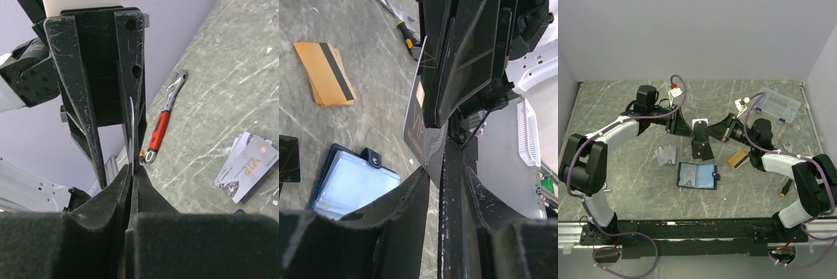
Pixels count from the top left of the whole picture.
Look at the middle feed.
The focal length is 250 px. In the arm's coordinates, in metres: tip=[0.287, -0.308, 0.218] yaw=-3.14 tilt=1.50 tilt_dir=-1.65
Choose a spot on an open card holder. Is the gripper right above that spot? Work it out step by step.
Open card holder: pixel (353, 185)
Spot straight below the gripper: (298, 223)
Error right in the picture ≈ 0.040 m
Error up in the picture ≈ 0.052 m
Picture right, in the arm's axes = (cos(yaw), sin(yaw)) = (cos(-3.14), sin(-3.14)) = (-1.000, -0.002)
Picture up, in the arm's axes = (-sin(yaw), cos(yaw)) = (0.002, -1.000)
Move = error right × picture right + error up × picture up = 0.040 × (-1.000, -0.002) + 0.052 × (0.002, -1.000) = (-0.040, -0.052) m
Goal = tip + move = (0.287, -0.308) + (-0.040, -0.052) = (0.247, -0.360) m
Length of the move = √((-0.040)² + (-0.052)²) = 0.066 m
Lined up (within 0.02 m)? 0.066 ≥ 0.02, so no
